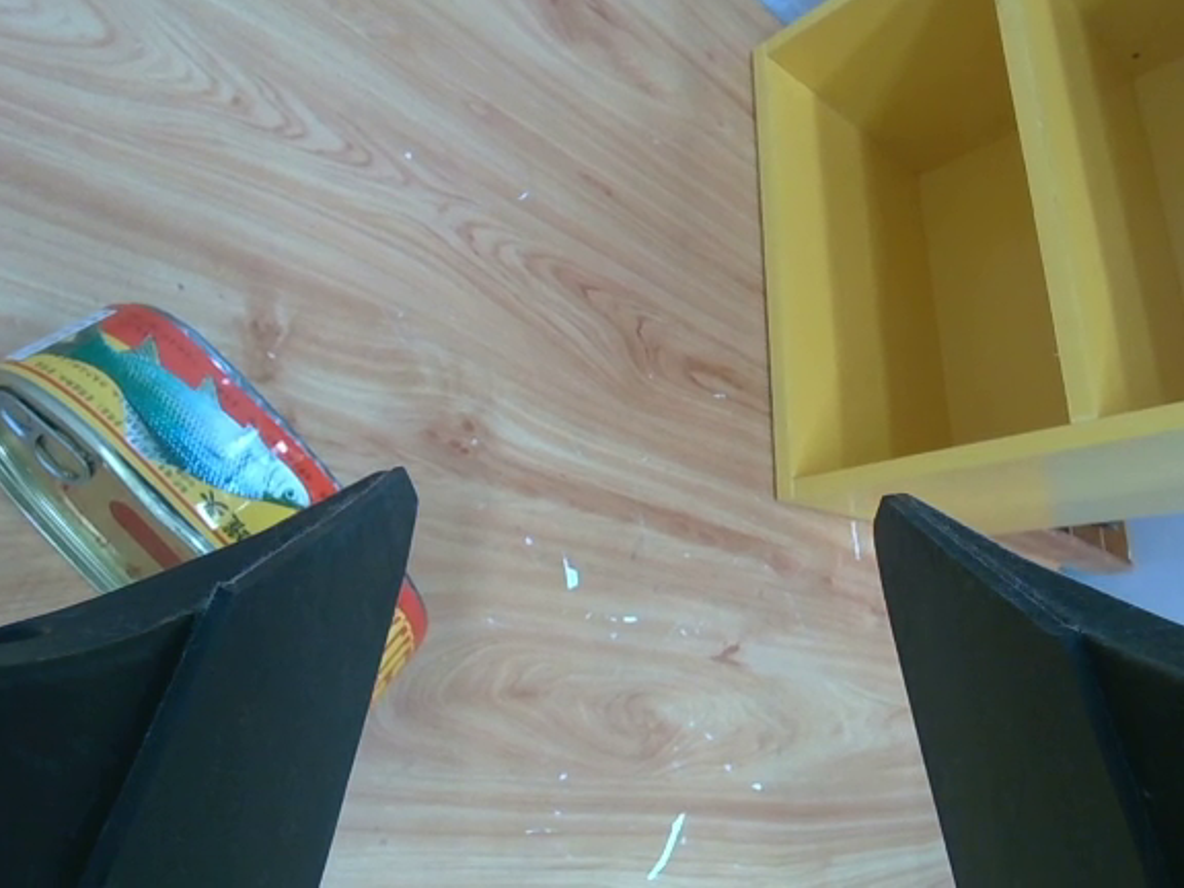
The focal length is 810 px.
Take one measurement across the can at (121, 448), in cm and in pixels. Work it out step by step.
Real span ~ 8.1 cm
Edge pixels: (14, 502), (250, 385)
Span in the image = sqrt((250 - 14)**2 + (502 - 385)**2) = 263 px
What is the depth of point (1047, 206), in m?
0.419
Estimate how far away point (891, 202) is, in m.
0.686
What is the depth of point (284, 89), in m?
0.331
